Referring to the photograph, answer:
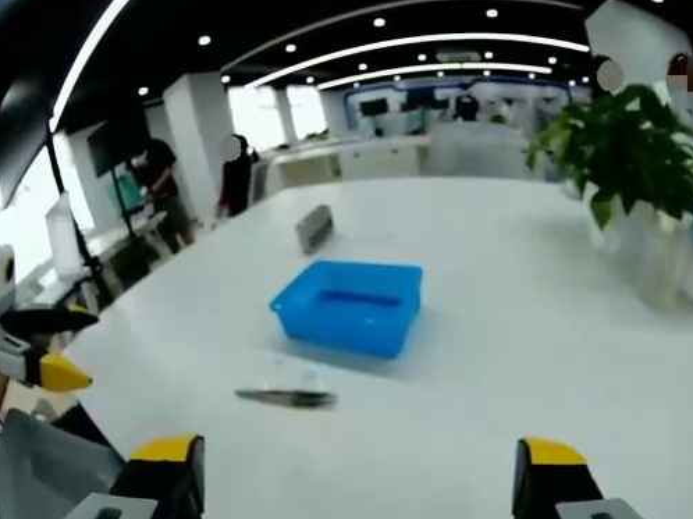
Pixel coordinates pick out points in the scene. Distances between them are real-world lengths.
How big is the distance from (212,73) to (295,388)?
14.541ft

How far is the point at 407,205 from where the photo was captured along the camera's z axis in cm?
79.1

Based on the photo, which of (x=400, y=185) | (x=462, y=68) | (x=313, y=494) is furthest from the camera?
(x=462, y=68)

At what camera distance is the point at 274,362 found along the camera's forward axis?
13.44 inches

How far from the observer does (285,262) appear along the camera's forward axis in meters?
0.600

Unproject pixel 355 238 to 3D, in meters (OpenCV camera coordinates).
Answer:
(0.019, -0.045, 0.635)

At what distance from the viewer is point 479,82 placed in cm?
432.5

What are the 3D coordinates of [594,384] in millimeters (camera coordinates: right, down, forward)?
(262, 122, 208)

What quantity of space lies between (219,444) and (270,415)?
6.7 centimetres

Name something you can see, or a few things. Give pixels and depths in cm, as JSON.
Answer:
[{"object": "tweezers", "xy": [288, 395], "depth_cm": 29.0}]

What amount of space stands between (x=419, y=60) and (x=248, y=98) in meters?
3.252

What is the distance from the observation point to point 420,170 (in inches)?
103.25

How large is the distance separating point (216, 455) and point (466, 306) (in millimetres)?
353

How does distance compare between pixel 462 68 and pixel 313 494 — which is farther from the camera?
pixel 462 68

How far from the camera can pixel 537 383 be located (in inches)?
9.26

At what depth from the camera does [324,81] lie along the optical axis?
17.676 ft

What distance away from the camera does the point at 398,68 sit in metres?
4.835

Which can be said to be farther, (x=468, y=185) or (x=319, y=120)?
(x=319, y=120)
